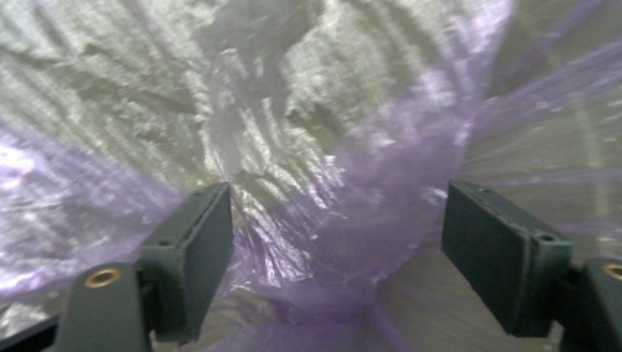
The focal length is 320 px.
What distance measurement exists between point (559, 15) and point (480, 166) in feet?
0.19

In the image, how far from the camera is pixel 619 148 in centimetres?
10.2

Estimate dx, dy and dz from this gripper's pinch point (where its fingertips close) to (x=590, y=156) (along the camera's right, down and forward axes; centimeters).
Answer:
(8.7, -1.3, -0.4)

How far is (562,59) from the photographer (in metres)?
0.11

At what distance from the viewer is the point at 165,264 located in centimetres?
6.5

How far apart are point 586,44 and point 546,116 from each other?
0.083 ft

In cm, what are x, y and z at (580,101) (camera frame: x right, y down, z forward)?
(9.3, -2.6, 11.0)

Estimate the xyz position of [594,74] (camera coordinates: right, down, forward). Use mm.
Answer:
(94, -34, 105)

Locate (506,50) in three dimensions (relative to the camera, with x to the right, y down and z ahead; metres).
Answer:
(0.078, -0.050, 0.126)

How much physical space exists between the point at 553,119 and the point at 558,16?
1.37 inches

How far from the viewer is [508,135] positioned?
0.421ft

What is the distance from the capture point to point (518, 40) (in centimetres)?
12.1

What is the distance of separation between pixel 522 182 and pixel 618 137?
1.26 inches

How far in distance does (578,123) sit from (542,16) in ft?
0.13

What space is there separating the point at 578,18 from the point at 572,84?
2.1 centimetres

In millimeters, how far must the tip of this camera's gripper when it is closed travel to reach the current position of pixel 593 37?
97

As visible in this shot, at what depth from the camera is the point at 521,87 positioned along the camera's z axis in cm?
12.5

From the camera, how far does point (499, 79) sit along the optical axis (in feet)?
0.43

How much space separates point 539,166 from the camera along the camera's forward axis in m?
0.12

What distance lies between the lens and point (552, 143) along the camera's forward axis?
4.57 inches
